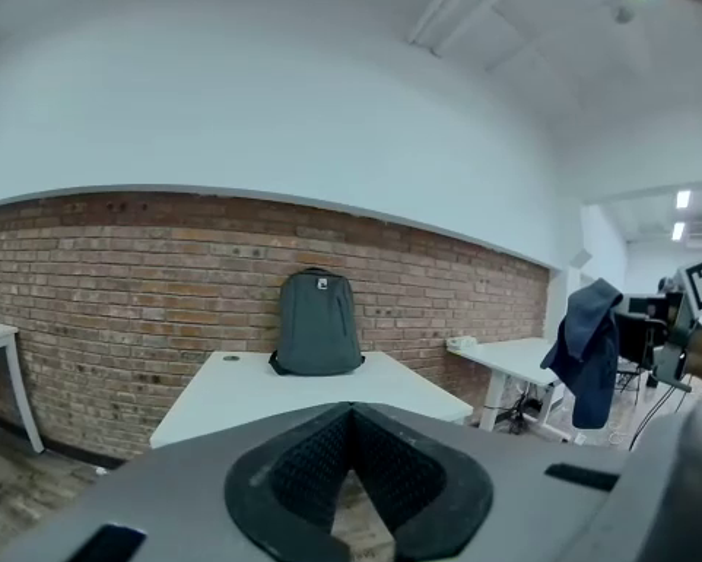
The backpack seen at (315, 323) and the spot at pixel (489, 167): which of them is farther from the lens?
The spot at pixel (489, 167) is farther.
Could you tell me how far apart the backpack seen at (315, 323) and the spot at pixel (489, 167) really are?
Roughly 142.0 centimeters in a straight line.
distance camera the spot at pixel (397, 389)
Close to 64.6 centimeters.
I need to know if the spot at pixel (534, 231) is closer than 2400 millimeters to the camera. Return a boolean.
True
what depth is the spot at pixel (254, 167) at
It's roughly 76.6 centimeters from the lens.
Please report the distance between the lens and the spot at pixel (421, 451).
It's 5.9 centimeters away.
